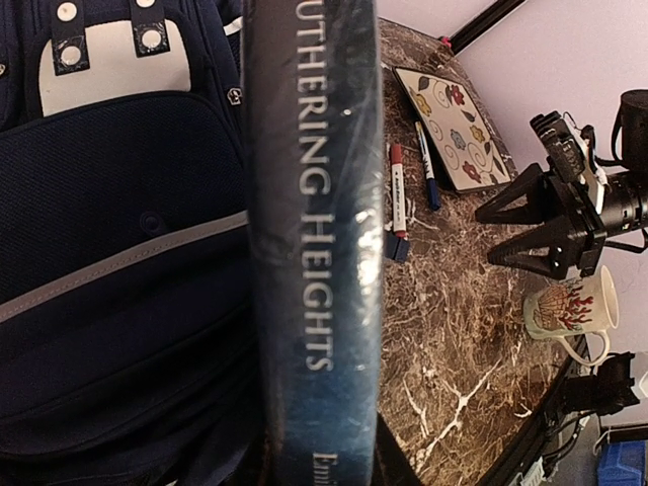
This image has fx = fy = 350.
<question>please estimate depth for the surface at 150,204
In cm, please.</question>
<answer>18 cm</answer>
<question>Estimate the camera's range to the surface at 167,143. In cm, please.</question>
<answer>20 cm</answer>
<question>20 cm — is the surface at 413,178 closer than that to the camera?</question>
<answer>No</answer>
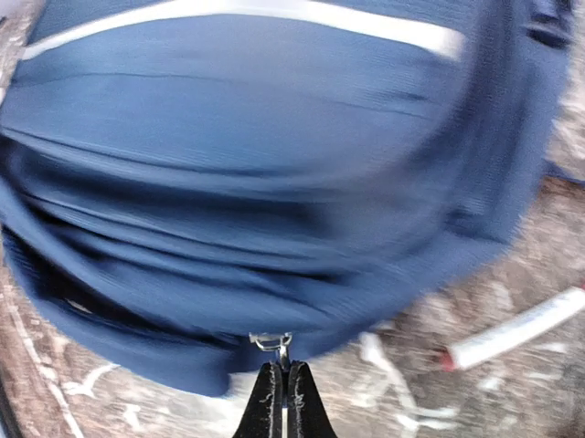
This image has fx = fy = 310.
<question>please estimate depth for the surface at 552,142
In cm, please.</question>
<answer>13 cm</answer>
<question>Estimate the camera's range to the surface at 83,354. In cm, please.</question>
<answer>17 cm</answer>
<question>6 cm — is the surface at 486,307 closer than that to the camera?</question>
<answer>No</answer>
